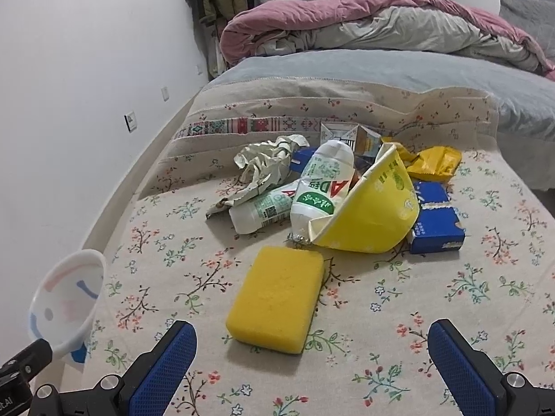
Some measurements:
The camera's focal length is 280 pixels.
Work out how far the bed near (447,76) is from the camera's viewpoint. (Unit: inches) about 19.2 in
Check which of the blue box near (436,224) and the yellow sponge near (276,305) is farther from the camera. the blue box
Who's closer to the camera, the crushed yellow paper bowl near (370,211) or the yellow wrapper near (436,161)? the crushed yellow paper bowl
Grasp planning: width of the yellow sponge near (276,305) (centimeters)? about 6.2 cm
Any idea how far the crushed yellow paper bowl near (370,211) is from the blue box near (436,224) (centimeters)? about 7.9 cm
